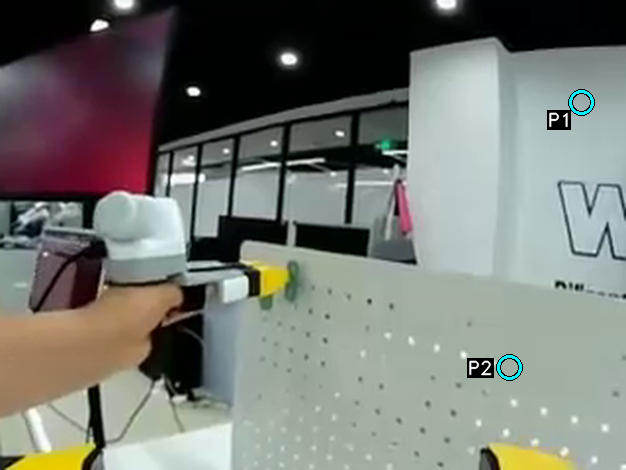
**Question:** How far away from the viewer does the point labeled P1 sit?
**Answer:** Roughly 2.2 m.

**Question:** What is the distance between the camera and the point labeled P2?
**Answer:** The depth is 0.3 m.

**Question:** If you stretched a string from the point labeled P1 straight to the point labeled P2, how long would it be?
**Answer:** My estimate is 2.7 m.

